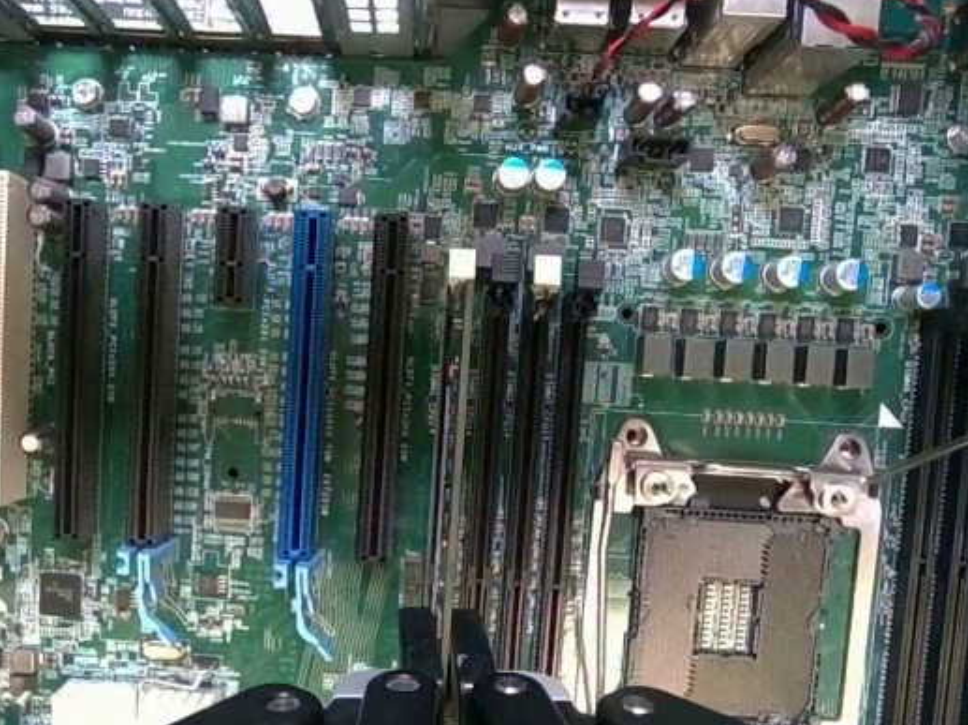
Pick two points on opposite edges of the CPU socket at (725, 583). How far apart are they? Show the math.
Physical size ≈ 7.9 cm
Opposite edges: (582, 571), (875, 597)
Size in the image = √((875 - 582)² + (597 - 571)²) = 294 px
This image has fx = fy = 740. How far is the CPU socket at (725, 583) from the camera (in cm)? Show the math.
Depth = focal length × physical size / size in the image = 740 × 7.9 / 294 = 19.9 cm
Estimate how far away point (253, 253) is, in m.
0.191
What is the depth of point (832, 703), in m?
0.197
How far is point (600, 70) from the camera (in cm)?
16.2
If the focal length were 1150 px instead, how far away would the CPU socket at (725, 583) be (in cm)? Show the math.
Depth = focal length × physical size / size in the image = 1150 × 7.9 / 294 = 30.9 cm
